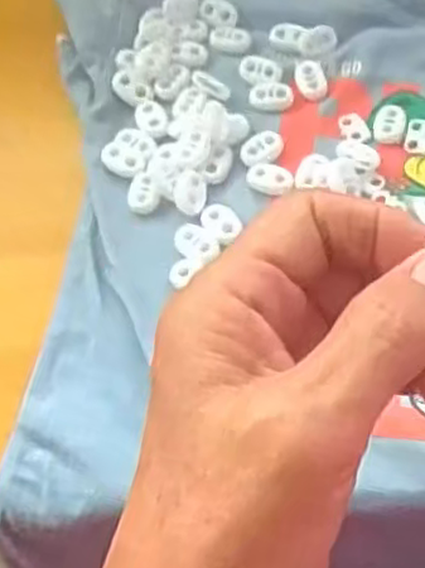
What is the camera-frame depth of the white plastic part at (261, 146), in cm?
39.0
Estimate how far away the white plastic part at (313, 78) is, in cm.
41.5
